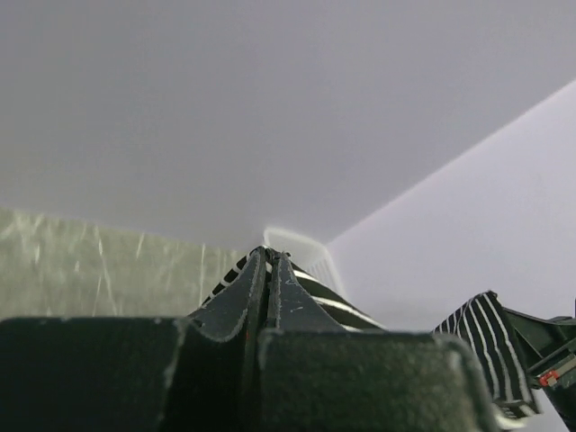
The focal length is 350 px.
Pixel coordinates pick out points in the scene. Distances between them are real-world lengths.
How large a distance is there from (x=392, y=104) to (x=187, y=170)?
37.6cm

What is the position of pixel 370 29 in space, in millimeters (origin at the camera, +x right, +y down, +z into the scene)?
(114, -257, 475)

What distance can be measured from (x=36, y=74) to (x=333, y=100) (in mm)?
400

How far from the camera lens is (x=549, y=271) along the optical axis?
2.238ft

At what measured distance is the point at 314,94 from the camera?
21.48 inches

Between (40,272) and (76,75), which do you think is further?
(40,272)

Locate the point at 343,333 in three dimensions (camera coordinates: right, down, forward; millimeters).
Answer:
(5, 11, 33)

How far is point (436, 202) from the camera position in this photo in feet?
2.797

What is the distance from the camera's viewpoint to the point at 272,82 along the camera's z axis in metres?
0.504

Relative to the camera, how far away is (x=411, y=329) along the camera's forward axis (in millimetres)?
34

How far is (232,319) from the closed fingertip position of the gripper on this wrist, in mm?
72

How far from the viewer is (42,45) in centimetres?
37.9

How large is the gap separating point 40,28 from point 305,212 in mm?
600

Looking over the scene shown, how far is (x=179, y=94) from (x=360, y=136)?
341 mm

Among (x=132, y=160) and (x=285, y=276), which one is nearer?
(x=285, y=276)

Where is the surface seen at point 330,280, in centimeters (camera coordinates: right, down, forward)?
(12.3, 17.2, 98.2)

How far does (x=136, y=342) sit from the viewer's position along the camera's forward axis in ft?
0.107

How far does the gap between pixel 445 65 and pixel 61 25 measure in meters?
0.539

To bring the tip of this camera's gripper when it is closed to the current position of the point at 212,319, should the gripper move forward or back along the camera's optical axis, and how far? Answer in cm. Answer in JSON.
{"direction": "back", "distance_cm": 7.1}

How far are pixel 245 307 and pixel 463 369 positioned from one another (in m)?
0.062

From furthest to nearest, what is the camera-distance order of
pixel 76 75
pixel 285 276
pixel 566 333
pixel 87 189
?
pixel 87 189
pixel 76 75
pixel 566 333
pixel 285 276

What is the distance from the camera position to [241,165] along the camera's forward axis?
2.089ft

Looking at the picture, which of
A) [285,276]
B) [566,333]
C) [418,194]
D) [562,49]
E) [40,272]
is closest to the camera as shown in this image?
[285,276]

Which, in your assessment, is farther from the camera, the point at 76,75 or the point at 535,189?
the point at 535,189

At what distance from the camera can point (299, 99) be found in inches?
21.44

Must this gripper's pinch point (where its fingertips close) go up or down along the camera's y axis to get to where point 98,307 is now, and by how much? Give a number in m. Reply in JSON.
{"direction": "down", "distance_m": 0.127}

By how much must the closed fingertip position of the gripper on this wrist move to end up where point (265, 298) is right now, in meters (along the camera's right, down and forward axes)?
(0.000, 0.005, -0.051)
